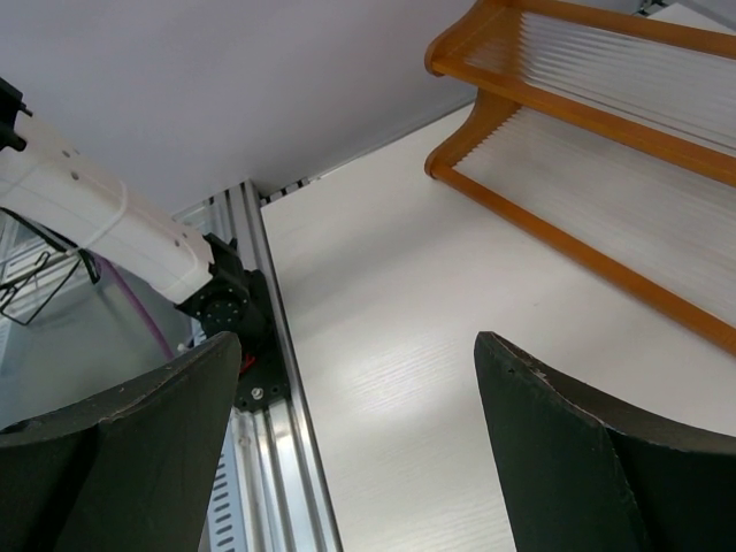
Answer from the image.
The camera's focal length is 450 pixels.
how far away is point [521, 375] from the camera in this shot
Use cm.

Approximately 10.7 cm.

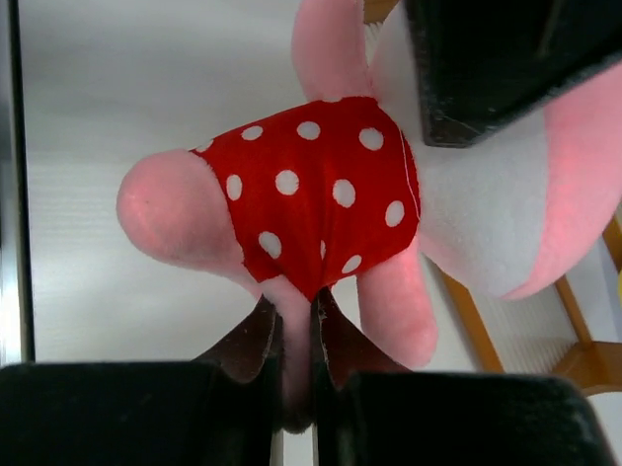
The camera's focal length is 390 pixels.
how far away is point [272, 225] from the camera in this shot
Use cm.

Approximately 11.0 cm.

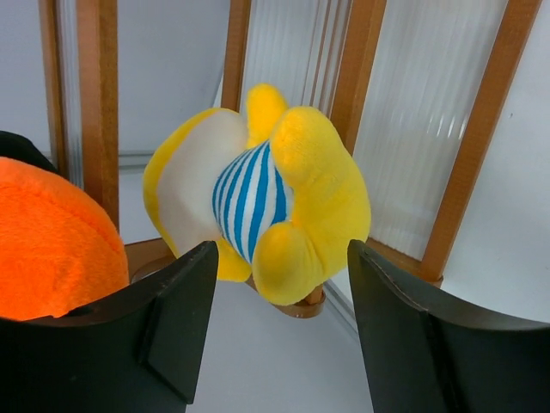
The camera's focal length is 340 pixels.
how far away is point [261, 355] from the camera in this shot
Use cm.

Approximately 41.7 cm.

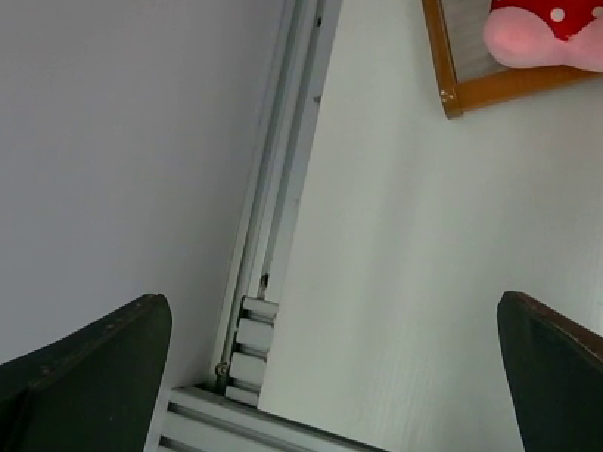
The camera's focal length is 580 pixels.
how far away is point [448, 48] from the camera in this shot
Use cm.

Approximately 42.3 cm.

